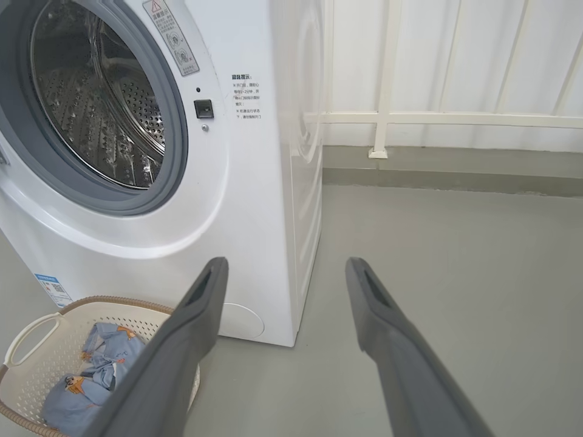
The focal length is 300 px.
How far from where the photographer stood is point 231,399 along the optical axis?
513 millimetres

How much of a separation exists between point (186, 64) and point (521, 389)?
707 mm

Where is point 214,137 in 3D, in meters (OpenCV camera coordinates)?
(-0.097, -0.102, 0.374)

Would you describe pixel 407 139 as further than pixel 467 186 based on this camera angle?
Yes

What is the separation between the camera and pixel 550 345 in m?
0.575

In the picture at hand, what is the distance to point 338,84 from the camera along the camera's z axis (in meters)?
1.125

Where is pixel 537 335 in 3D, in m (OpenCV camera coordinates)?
(0.479, 0.228, 0.594)

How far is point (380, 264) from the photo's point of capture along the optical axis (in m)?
0.794

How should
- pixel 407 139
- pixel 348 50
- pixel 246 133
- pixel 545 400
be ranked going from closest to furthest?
pixel 246 133, pixel 545 400, pixel 348 50, pixel 407 139

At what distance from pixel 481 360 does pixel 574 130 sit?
108.9 centimetres

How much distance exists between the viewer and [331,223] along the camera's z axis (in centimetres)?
96.7

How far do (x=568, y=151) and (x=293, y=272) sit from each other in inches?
51.63

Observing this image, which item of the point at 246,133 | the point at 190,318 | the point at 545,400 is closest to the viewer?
the point at 190,318

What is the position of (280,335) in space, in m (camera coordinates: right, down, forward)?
(-0.022, 0.214, 0.551)

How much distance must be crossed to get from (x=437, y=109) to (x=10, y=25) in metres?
1.187

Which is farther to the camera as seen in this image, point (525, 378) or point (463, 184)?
point (463, 184)

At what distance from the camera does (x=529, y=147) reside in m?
1.201

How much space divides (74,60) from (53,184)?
290 mm

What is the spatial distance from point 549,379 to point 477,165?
790 millimetres

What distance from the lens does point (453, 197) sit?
1068mm

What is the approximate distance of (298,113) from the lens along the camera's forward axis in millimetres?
424

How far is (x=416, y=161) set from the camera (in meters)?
1.183
